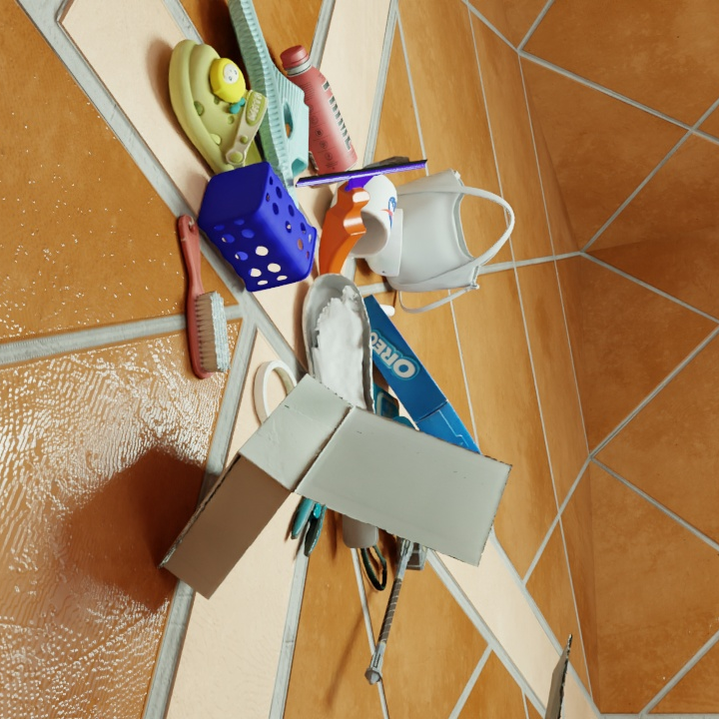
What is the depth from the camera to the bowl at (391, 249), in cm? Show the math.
Edges: (396, 208), (391, 277)
Actual span across the view ≈ 10.6 cm
Apparent span = sqrt((396 - 391)^2 + (277 - 208)^2) = 69 px
Focal length ≈ 920 px
Distance = focal length * actual span / apparent span = 920 * 10.6 / 69 = 141.3 cm
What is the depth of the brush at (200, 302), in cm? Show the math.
Edges: (187, 214), (204, 378)
Actual span across the view ≈ 16.9 cm
Apparent span = sqrt((204 - 187)^2 + (378 - 214)^2) = 165 px
Distance = focal length * actual span / apparent span = 920 * 16.9 / 165 = 94.2 cm
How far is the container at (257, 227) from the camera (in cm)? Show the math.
Edges: (217, 173), (296, 283)
Actual span across the view ≈ 14.9 cm
Apparent span = sqrt((296 - 217)^2 + (283 - 173)^2) = 135 px
Distance = focal length * actual span / apparent span = 920 * 14.9 / 135 = 101.5 cm
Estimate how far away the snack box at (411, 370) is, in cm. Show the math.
Edges: (367, 296), (476, 453)
Actual span across the view ≈ 27.1 cm
Apparent span = sqrt((476 - 367)^2 + (453 - 296)^2) = 191 px
Distance = focal length * actual span / apparent span = 920 * 27.1 / 191 = 130.5 cm
